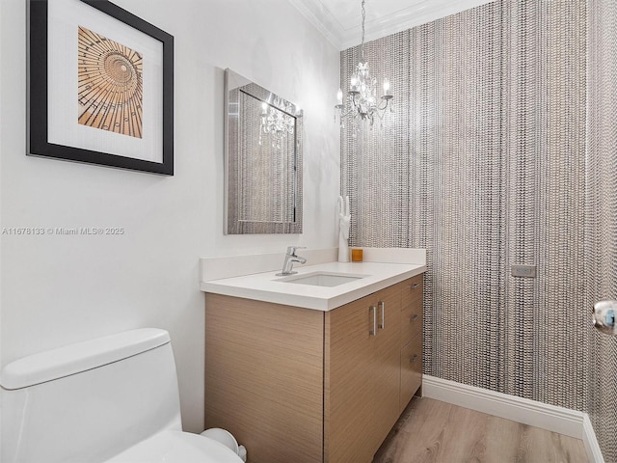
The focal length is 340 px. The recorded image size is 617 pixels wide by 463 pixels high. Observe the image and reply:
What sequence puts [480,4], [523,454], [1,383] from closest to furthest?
[1,383] < [523,454] < [480,4]

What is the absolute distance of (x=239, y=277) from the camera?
64.8 inches

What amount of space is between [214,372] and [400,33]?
2.44m

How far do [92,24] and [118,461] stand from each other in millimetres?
1353

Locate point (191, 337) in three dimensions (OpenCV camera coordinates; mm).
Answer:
(-501, 451, 1462)

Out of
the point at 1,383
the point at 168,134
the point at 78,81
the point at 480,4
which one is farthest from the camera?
the point at 480,4

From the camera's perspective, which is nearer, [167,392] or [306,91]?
[167,392]

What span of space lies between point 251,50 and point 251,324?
4.50 ft

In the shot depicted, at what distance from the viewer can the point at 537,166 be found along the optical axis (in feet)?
6.40

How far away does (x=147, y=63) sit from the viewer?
1.28 meters

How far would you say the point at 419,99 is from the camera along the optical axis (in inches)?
91.1

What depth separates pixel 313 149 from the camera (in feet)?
7.66

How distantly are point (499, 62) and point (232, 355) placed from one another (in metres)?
2.22

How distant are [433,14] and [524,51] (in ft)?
2.11

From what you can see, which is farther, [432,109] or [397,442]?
[432,109]

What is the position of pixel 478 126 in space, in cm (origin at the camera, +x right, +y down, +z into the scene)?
(106, -65, 212)

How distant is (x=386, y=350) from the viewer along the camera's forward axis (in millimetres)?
1653

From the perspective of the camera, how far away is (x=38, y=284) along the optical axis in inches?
39.3

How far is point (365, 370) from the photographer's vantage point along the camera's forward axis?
4.69 feet

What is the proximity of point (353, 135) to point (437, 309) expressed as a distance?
4.51ft

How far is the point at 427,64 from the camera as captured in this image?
229 centimetres

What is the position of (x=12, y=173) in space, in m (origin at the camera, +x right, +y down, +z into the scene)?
(-0.82, -0.16, 0.94)

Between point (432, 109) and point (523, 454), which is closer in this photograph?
point (523, 454)
